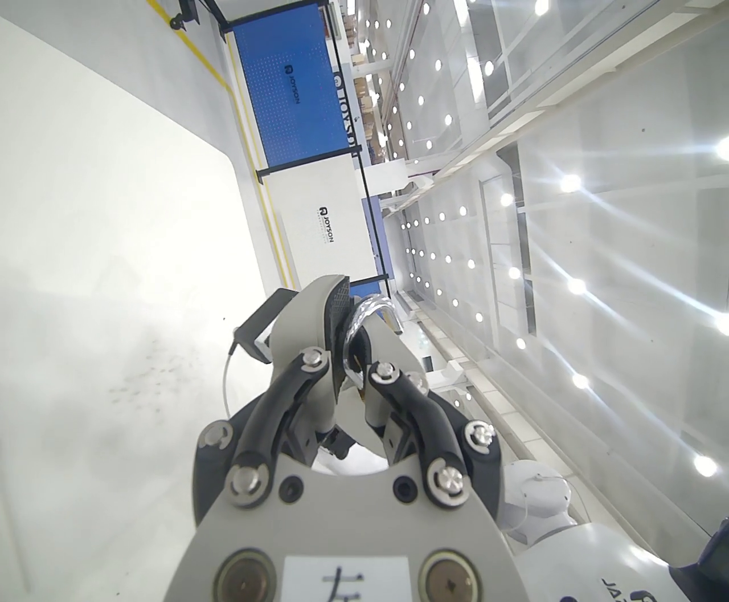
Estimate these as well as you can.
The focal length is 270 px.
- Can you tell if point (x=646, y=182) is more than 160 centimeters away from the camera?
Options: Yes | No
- Yes
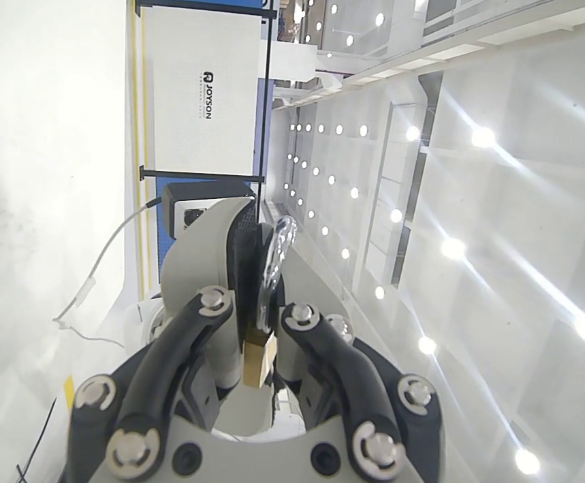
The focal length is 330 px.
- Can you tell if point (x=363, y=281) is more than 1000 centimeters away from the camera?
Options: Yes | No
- No
